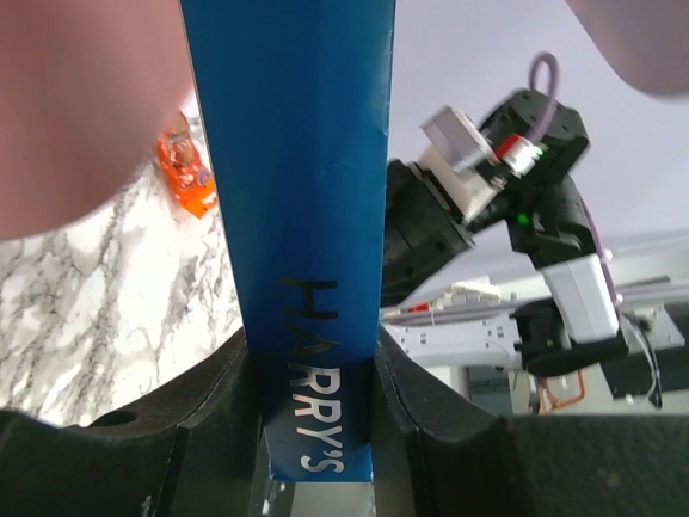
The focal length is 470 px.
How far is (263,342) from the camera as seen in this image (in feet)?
0.345

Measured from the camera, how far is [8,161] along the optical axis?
4.78 inches

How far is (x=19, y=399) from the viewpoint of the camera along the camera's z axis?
307 mm

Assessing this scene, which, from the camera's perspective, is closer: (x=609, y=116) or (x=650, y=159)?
(x=609, y=116)

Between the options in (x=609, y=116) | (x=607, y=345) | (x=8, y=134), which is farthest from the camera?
(x=609, y=116)

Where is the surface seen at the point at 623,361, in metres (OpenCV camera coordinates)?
(0.534, 0.196, 0.890)

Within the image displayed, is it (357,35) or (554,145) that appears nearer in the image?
(357,35)

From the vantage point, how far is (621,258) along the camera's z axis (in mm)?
990

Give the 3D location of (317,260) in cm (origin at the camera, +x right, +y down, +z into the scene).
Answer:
(-0.5, 0.1, 9.2)

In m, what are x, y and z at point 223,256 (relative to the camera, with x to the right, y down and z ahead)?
(-0.153, -0.003, 0.590)

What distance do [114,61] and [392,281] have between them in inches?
9.78

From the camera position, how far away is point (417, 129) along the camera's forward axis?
77.8cm

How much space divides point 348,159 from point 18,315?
12.97 inches

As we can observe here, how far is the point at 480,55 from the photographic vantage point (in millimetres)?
687

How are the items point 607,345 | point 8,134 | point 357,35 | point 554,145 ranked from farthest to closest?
point 607,345
point 554,145
point 8,134
point 357,35

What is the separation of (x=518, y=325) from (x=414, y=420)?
61.5cm

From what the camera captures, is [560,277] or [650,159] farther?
[650,159]

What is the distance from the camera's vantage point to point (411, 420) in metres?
0.069

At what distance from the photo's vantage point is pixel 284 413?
118mm

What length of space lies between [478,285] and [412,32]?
60.2 centimetres

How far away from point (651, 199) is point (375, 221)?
3.201ft

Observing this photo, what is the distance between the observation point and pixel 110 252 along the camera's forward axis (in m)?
0.405

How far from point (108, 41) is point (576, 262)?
0.430 meters
